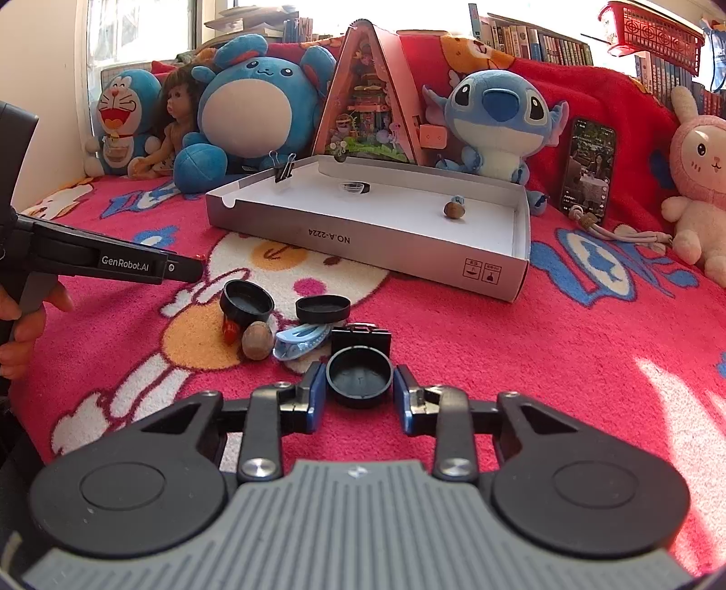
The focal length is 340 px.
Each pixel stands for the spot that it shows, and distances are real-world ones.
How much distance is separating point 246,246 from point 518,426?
27.2cm

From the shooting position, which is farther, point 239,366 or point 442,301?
point 442,301

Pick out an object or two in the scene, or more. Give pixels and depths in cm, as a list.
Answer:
- upturned black cap (359, 374): 16.9 cm
- black binder clip (360, 338): 18.2 cm
- blue hair clip (301, 342): 17.6 cm
- propped phone (590, 168): 39.1 cm
- brown nut (258, 347): 17.4 cm

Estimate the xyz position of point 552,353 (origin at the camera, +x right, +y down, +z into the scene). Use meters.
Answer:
(0.121, 0.041, 0.185)

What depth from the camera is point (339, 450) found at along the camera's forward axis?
0.14m

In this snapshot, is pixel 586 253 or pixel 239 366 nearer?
pixel 239 366

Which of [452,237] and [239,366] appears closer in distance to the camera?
[239,366]

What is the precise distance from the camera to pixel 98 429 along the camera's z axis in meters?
0.12

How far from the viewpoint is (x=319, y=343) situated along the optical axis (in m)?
0.19

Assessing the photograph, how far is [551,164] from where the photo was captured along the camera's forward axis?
42.8 cm

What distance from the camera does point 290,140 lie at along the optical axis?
0.47 meters

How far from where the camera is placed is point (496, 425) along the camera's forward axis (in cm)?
8.4

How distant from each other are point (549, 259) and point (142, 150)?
0.74 meters

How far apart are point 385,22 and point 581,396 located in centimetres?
80.6

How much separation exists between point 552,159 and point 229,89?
0.50m

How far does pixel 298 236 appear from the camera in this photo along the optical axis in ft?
0.92

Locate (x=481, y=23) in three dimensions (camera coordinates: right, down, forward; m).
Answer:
(0.213, -0.460, 0.423)

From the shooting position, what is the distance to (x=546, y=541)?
34 millimetres
